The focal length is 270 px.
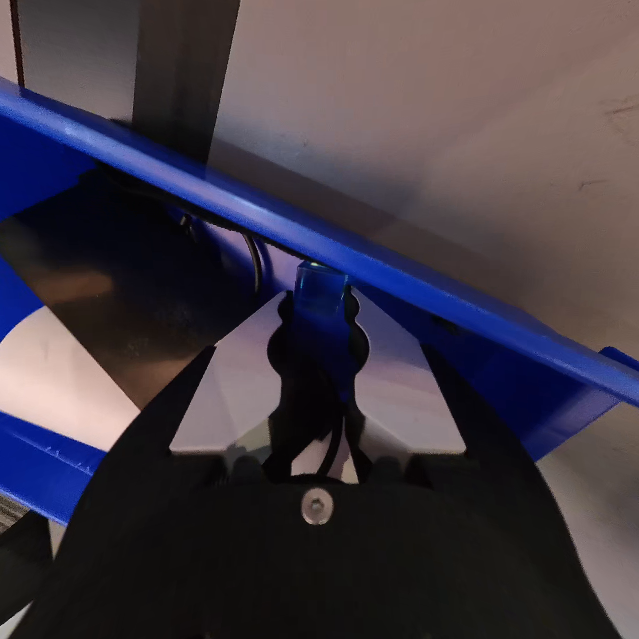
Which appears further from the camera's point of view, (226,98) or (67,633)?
(226,98)

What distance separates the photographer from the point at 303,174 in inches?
5.62

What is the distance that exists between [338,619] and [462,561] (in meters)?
0.021

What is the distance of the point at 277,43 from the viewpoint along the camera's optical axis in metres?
0.122

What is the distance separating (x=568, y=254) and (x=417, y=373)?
113 millimetres

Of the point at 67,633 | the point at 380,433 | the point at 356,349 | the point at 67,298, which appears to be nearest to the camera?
the point at 67,633

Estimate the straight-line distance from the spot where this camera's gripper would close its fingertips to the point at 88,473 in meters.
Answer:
0.192

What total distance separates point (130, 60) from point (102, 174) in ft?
0.194

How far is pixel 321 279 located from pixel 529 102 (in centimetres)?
11.3

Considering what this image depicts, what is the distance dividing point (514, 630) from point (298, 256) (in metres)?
0.145

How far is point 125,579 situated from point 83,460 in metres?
0.195

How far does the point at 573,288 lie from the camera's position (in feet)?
0.445

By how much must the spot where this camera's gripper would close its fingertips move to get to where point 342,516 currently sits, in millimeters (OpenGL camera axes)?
(4, -51, 104)

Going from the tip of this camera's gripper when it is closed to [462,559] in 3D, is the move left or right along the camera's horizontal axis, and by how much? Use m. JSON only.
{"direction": "right", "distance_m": 0.023}

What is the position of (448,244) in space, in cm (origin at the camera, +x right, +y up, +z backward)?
(6.8, 3.9, -14.1)

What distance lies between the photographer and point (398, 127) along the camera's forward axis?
0.409 ft

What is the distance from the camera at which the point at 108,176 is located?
0.143 meters

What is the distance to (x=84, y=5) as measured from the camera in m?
0.133

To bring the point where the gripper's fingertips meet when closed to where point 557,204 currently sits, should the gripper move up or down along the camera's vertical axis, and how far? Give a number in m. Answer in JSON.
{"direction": "up", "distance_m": 0.037}

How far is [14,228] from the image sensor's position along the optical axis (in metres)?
0.130

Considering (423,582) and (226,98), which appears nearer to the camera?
(423,582)

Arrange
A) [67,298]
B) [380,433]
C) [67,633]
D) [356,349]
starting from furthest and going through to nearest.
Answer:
[67,298] → [356,349] → [380,433] → [67,633]

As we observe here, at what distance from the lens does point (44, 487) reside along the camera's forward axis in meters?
0.163

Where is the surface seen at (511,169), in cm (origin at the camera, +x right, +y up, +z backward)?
(8.7, 6.8, -12.2)

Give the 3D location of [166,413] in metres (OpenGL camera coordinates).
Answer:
(-0.040, -0.025, -0.070)

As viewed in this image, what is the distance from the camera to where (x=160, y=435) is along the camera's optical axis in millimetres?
65

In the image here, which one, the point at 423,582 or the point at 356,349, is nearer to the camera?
the point at 423,582
